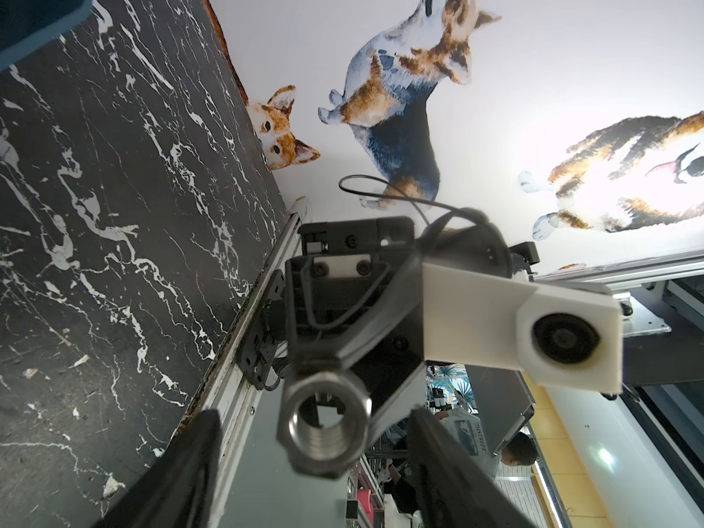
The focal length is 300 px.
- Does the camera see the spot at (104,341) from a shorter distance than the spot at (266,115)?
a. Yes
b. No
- a.
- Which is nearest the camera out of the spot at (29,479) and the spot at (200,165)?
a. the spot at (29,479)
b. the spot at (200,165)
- a.
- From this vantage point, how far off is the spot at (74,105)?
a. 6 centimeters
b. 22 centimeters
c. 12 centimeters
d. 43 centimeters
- b.
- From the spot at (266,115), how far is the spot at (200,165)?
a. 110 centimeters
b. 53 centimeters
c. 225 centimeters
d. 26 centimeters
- d.
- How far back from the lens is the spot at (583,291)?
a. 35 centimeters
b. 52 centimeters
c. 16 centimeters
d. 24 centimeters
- c.
